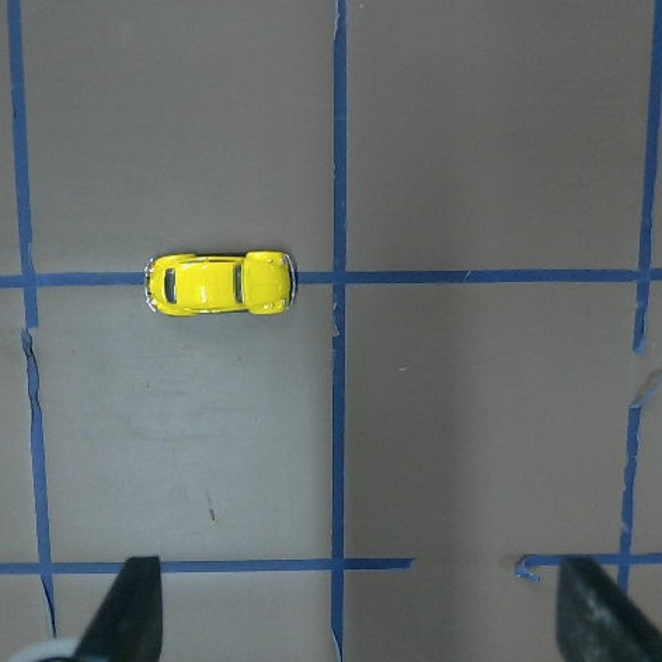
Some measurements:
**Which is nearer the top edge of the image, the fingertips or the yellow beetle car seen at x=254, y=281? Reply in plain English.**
The yellow beetle car seen at x=254, y=281 is closer to the top edge than the fingertips.

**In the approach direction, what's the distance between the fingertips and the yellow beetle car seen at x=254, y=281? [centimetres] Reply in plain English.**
In the gripper's forward direction, the gap from the tips to the yellow beetle car seen at x=254, y=281 measures 32.7 centimetres.

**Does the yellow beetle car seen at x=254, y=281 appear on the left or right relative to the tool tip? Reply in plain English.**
The side of the gripper that the yellow beetle car seen at x=254, y=281 is on is the left.

